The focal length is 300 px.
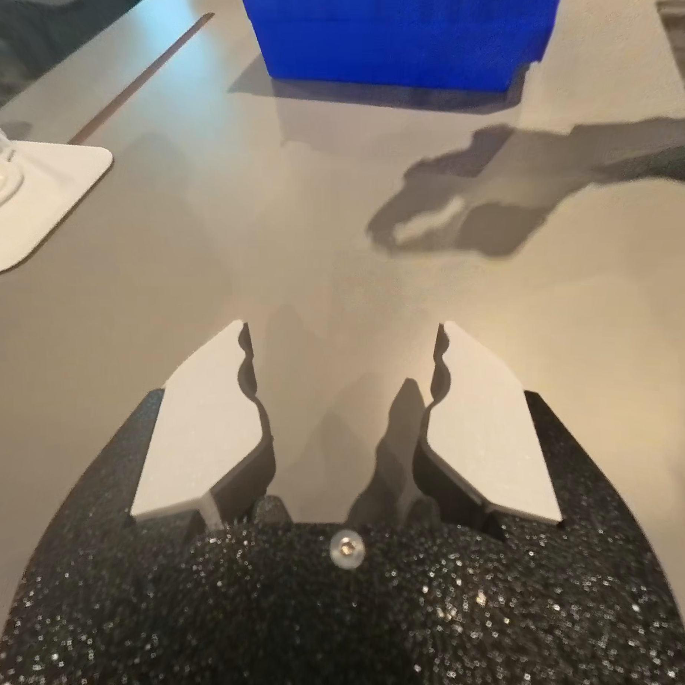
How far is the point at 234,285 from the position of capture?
220 mm

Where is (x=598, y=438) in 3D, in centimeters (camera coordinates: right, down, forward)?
(13.1, 4.9, 15.2)

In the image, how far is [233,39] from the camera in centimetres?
41.5

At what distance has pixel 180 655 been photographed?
1.55 inches

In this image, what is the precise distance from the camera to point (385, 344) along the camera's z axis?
18.7 cm

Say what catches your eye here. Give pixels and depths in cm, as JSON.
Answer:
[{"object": "deep blue plastic bin", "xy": [396, 36], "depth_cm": 27.9}]

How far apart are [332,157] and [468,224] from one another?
0.142 meters

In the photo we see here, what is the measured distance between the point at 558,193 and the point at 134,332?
330 mm

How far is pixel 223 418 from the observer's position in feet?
0.258

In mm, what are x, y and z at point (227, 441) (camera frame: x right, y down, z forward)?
(-28, 24, 72)

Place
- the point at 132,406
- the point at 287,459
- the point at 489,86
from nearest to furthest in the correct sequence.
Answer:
the point at 287,459, the point at 132,406, the point at 489,86

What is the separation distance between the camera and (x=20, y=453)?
0.178m

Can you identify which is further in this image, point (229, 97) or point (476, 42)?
point (229, 97)

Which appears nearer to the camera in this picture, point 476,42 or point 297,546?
point 297,546

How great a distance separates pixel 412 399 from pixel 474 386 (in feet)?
0.273

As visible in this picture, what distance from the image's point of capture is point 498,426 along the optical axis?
3.01 inches

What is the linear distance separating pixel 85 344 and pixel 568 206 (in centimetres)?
36.3

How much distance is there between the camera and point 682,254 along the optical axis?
0.194 metres
